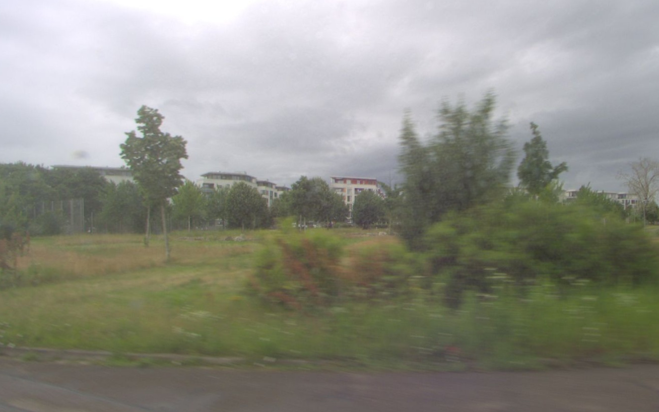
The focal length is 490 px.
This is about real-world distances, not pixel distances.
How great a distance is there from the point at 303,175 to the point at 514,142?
35578mm

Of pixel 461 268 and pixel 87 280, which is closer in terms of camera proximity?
pixel 461 268

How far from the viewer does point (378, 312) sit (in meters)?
6.42

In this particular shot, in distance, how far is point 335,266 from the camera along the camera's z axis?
758cm

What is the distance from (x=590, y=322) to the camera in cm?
583

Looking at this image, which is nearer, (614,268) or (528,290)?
(528,290)

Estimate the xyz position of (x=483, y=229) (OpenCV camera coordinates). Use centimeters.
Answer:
(264, 38, 824)

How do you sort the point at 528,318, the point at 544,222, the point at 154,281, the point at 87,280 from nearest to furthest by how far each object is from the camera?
the point at 528,318
the point at 544,222
the point at 154,281
the point at 87,280

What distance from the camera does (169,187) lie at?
66.8 feet

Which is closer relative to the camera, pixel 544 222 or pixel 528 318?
pixel 528 318

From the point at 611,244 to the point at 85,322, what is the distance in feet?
27.0

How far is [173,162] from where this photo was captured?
19.5 m

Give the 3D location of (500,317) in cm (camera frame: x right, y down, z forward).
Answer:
(219, 137, 609)

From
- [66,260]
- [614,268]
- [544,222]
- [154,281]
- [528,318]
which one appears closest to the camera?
[528,318]

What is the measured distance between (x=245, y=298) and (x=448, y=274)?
3.26 metres

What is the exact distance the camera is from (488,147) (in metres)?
9.26

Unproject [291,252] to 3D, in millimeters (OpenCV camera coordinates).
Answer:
(-523, 636, 7131)

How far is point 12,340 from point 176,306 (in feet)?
7.61

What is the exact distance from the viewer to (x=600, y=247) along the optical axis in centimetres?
747

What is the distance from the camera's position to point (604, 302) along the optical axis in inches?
250

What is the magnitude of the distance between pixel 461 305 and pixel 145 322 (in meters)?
4.65

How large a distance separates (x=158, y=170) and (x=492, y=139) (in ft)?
44.8

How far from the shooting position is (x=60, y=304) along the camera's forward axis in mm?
9234
